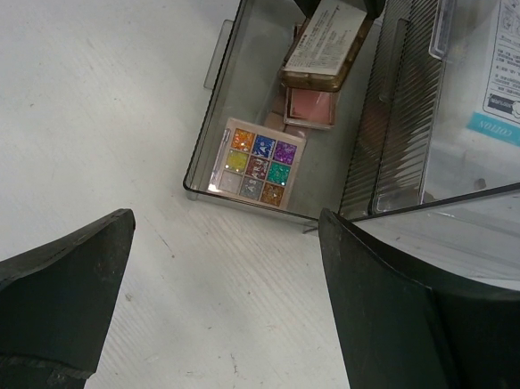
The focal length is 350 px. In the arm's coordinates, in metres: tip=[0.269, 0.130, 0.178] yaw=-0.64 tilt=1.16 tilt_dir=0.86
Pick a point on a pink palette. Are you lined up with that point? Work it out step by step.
Pink palette: at (311, 109)
Going straight down, the gripper lands at: (202, 248)
Offset right in the image: about 0.092 m
Offset up in the image: about 0.124 m
Image right, in the arm's axes = (cos(yaw), sin(yaw)) = (cos(-0.64), sin(-0.64)) = (0.802, -0.597)
Image up, in the arm's axes = (-sin(yaw), cos(yaw)) = (0.597, 0.802)
Move = offset right * image right + offset up * image up = 0.092 * (0.802, -0.597) + 0.124 * (0.597, 0.802) = (0.148, 0.045) m
Target = tip + move = (0.269, 0.130) + (0.148, 0.045) = (0.417, 0.175) m
Distance to move = sqrt(0.148^2 + 0.045^2) = 0.155 m
Lined up (within 0.02 m)? 0.155 >= 0.02, so no
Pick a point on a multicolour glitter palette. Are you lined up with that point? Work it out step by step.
Multicolour glitter palette: at (256, 164)
Going straight down, the gripper lands at: (202, 248)
Offset right in the image: about 0.042 m
Offset up in the image: about 0.071 m
Image right, in the arm's axes = (cos(yaw), sin(yaw)) = (cos(-0.64), sin(-0.64)) = (0.802, -0.597)
Image up, in the arm's axes = (-sin(yaw), cos(yaw)) = (0.597, 0.802)
Move = offset right * image right + offset up * image up = 0.042 * (0.802, -0.597) + 0.071 * (0.597, 0.802) = (0.076, 0.032) m
Target = tip + move = (0.269, 0.130) + (0.076, 0.032) = (0.345, 0.162) m
Distance to move = sqrt(0.076^2 + 0.032^2) = 0.082 m
Lined up (within 0.02 m)? 0.082 >= 0.02, so no
